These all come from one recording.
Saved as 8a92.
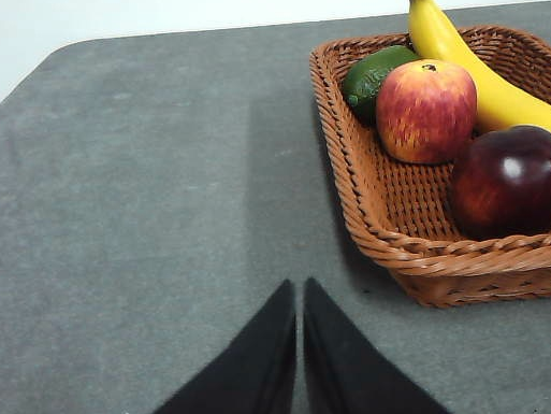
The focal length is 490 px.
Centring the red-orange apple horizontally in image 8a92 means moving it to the left.
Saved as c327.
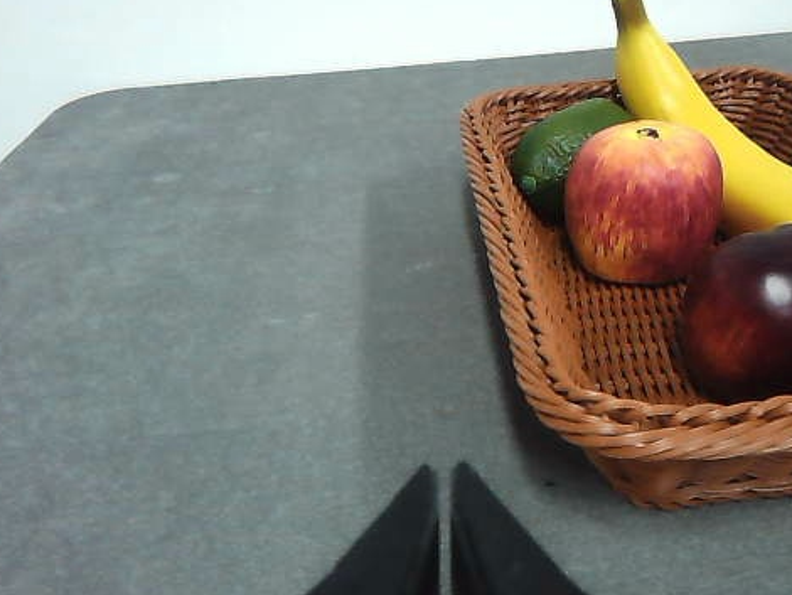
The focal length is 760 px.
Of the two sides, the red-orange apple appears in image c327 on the right.
